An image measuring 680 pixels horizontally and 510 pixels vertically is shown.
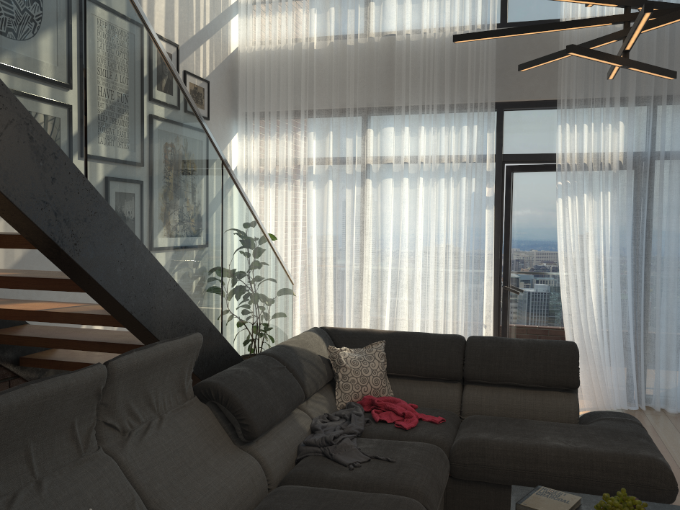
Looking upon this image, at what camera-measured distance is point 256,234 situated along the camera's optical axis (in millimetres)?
3655

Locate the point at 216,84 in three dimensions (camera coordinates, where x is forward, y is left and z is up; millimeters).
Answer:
(5606, 1084, 1494)

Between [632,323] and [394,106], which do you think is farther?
[394,106]

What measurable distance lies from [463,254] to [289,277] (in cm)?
182

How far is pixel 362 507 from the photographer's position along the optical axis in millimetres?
2319

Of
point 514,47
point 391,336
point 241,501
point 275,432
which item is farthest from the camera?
point 514,47

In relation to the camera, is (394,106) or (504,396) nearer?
(504,396)

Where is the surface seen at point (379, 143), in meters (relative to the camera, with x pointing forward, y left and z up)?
(5.60, -0.34, 0.97)

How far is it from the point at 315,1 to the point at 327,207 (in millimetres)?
1795

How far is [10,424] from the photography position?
168 centimetres

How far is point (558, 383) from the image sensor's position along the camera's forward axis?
361cm

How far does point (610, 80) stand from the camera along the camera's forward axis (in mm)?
5004

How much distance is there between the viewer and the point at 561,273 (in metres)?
5.06

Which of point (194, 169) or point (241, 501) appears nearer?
point (241, 501)

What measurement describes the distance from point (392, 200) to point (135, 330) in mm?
3313

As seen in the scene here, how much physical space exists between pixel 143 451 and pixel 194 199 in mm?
1212

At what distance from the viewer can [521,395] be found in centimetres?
366

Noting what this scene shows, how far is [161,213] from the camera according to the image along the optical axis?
8.85 feet

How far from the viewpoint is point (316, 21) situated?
5575 millimetres

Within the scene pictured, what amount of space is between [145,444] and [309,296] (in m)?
3.66

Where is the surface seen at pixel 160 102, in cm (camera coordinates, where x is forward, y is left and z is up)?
(267, 75, 64)

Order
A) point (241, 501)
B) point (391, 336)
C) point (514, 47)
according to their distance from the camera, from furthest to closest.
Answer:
point (514, 47) > point (391, 336) > point (241, 501)

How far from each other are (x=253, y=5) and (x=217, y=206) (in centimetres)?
334
